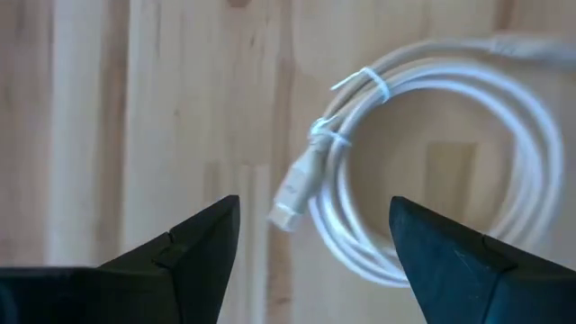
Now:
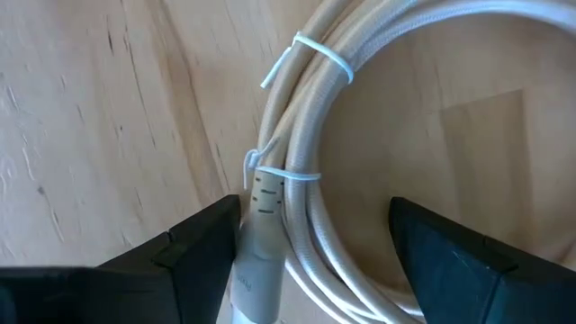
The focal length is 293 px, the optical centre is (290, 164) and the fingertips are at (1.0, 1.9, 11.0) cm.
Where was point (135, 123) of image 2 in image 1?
[253, 97]
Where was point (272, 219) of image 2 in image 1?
[320, 157]
